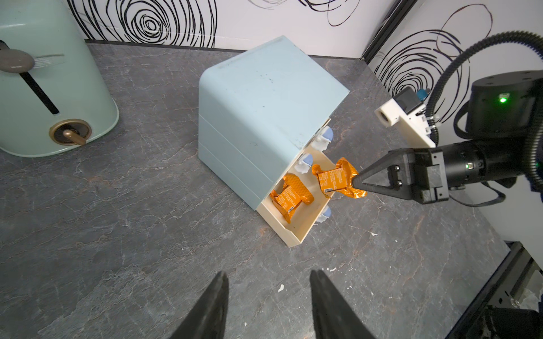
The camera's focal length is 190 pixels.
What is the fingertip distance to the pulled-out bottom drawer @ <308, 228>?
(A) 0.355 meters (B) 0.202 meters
(B)
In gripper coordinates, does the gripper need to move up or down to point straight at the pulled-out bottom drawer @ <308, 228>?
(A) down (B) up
(A)
